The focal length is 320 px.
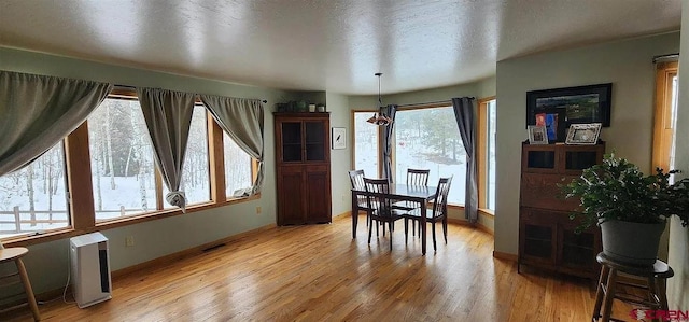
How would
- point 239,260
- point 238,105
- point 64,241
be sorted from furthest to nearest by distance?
1. point 238,105
2. point 239,260
3. point 64,241

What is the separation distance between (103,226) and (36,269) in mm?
606

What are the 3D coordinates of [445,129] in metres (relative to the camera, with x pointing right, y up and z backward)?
(1.70, 0.53, -5.34)

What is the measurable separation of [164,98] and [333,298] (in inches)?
117

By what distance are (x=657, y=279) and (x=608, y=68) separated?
79.8 inches

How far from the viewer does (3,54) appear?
268 centimetres

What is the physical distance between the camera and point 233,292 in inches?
118

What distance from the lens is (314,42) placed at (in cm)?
270

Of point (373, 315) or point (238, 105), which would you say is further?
point (238, 105)

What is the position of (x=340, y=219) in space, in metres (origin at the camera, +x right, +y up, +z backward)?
(-0.07, -1.06, -5.76)

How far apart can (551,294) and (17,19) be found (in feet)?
15.1

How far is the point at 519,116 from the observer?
3.43 meters

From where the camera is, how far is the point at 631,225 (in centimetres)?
177

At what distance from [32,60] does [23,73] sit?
0.15 metres

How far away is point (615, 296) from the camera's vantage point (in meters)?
1.92

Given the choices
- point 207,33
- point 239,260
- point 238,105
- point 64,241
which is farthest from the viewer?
point 238,105

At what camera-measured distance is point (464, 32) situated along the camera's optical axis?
2.54m

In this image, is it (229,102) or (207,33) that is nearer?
(207,33)

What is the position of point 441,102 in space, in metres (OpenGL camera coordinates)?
(1.62, 0.97, -5.25)

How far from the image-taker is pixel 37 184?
2.99 metres

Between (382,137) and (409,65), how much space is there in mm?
2472

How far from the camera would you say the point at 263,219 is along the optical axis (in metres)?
5.05

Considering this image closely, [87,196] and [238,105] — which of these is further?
[238,105]
